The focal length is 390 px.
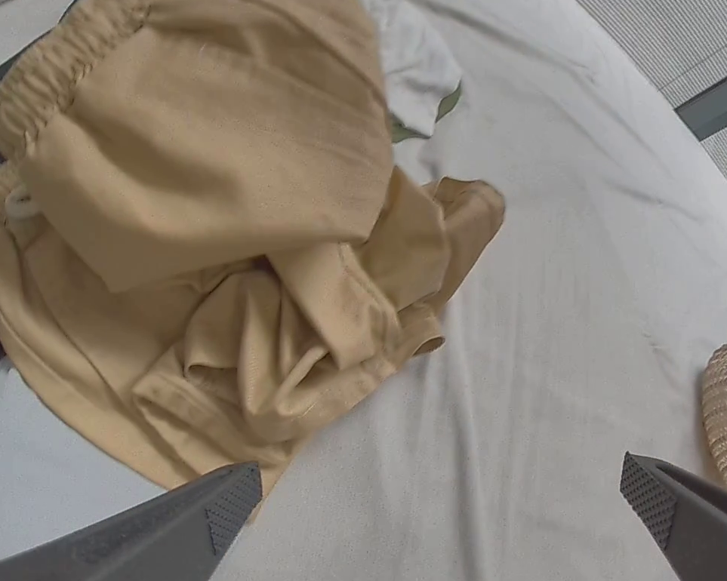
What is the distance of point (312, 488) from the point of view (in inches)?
9.43

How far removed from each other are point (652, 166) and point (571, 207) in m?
0.41

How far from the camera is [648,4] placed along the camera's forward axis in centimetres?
82.9

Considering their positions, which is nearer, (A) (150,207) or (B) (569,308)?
(A) (150,207)

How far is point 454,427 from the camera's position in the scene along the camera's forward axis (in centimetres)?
29.5

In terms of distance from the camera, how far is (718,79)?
0.91 m

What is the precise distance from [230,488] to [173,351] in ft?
0.43

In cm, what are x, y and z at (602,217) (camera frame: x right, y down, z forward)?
(33.7, -10.3, 48.3)

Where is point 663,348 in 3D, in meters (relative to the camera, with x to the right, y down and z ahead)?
(0.433, 0.091, 0.464)

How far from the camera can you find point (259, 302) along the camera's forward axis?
202 millimetres

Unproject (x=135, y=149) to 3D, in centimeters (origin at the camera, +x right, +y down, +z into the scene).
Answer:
(-9.1, -5.3, 14.0)

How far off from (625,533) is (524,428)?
21.1 cm

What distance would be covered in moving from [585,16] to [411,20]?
2.840 ft

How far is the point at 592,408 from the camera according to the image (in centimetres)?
37.1

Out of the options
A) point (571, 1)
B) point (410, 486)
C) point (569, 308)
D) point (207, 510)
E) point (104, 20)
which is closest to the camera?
point (207, 510)

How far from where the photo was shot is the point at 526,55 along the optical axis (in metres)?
0.53

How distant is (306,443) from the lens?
0.813 ft

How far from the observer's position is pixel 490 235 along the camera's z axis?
0.901ft

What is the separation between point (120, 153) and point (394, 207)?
0.16 meters

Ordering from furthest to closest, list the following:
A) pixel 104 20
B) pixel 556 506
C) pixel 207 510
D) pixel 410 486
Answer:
pixel 556 506, pixel 410 486, pixel 104 20, pixel 207 510

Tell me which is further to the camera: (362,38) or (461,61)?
(461,61)

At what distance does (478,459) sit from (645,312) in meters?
0.36

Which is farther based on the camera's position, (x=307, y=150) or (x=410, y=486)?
(x=410, y=486)
